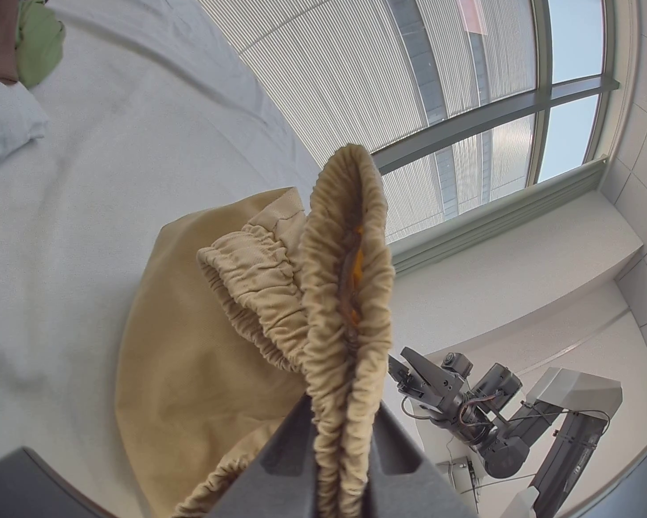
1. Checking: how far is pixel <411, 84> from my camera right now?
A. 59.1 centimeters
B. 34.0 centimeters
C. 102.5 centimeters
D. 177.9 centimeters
C
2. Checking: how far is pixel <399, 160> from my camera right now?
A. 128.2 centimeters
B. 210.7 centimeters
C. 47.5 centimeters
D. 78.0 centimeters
A
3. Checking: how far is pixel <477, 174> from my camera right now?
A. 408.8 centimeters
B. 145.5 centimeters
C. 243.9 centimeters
B
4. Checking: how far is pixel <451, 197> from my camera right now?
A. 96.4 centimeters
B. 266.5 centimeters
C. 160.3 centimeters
C
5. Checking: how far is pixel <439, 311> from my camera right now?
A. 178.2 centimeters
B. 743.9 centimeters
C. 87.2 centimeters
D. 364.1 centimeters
A
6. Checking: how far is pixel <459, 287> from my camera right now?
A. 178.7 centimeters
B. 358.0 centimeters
A
